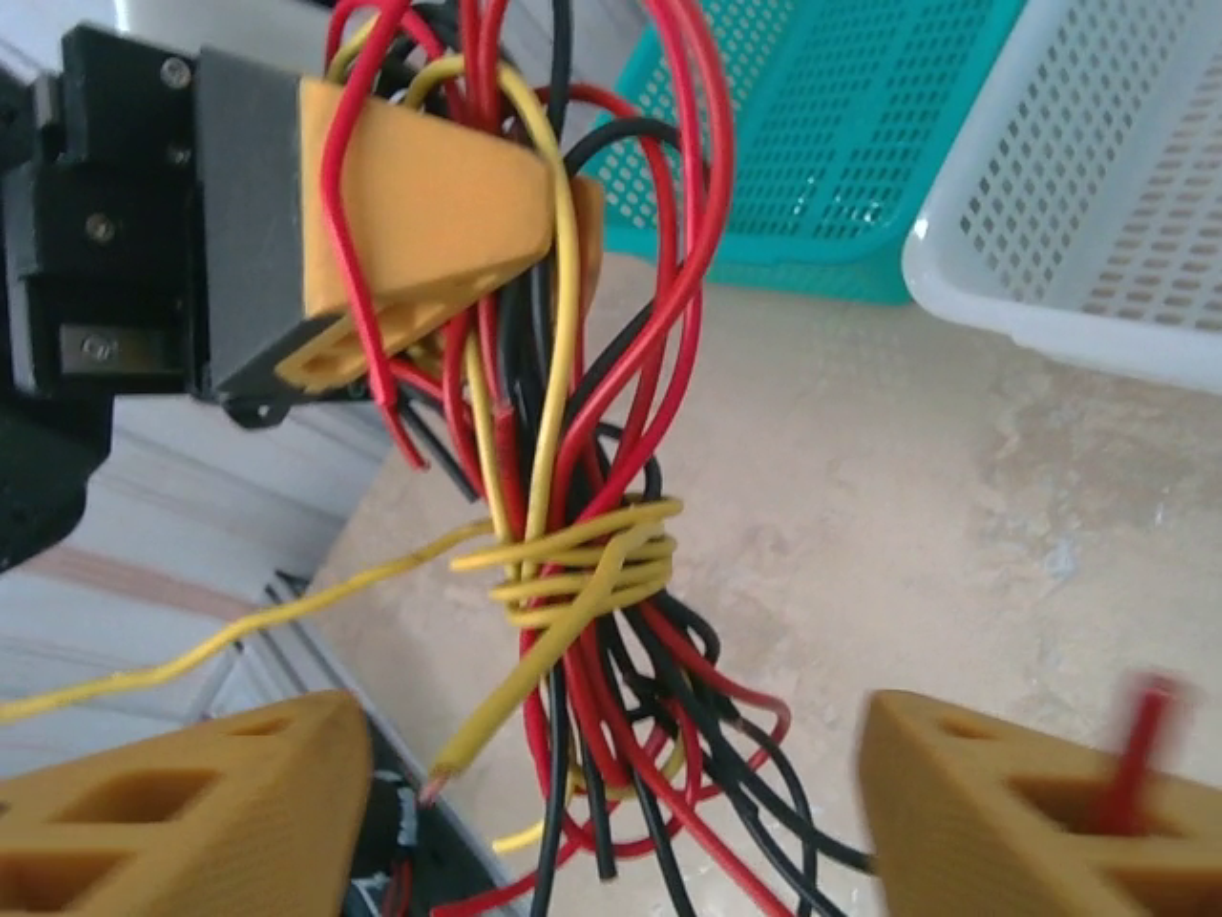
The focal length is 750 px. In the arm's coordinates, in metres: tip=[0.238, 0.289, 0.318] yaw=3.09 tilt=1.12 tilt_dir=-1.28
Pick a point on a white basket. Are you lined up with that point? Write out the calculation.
White basket: at (1066, 234)
Where the gripper would land if lowered vertically: (1040, 849)
Offset right in the picture ≈ 0.090 m
Offset up in the picture ≈ 0.271 m
Picture right, in the arm's axes = (cos(yaw), sin(yaw)) = (cos(3.09), sin(3.09)) = (-0.999, 0.052)
Picture up, in the arm's axes = (-sin(yaw), cos(yaw)) = (-0.052, -0.999)
Move = offset right * picture right + offset up * picture up = 0.090 * (-0.999, 0.052) + 0.271 * (-0.052, -0.999) = (-0.104, -0.266) m
New position = tip + move = (0.238, 0.289) + (-0.104, -0.266) = (0.134, 0.023) m
Length of the move = sqrt((-0.104)^2 + (-0.266)^2) = 0.286 m
Lined up (within 0.02 m)? 0.286 >= 0.02, so no
